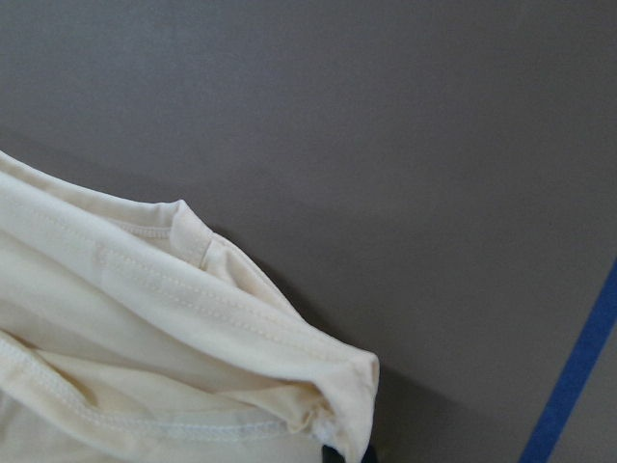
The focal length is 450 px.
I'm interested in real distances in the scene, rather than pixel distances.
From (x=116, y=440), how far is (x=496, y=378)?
0.172 metres

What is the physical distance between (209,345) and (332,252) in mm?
69

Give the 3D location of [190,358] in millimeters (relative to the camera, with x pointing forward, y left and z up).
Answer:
(193, 52, -56)

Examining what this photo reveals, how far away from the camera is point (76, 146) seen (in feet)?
0.775

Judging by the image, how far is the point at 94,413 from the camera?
203mm

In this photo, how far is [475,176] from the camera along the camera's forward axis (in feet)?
0.650

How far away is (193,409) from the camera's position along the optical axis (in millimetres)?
194

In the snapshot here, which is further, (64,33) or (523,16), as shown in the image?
(64,33)

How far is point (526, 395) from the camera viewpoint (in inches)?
7.58

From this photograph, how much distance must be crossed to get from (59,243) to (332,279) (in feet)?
0.413

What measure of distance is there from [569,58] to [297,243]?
0.472 ft

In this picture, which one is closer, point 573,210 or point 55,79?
point 573,210

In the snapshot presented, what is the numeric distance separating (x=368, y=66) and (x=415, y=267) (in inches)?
3.78

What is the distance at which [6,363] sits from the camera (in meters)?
0.210

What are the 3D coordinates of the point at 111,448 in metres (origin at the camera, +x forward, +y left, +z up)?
(0.201, 0.090, -0.098)

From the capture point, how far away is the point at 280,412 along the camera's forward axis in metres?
0.182

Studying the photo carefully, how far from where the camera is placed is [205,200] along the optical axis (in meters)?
0.221

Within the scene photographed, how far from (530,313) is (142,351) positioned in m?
0.171

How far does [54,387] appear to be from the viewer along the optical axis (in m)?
0.206

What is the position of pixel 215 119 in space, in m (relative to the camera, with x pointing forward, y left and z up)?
(0.222, 0.047, 0.055)
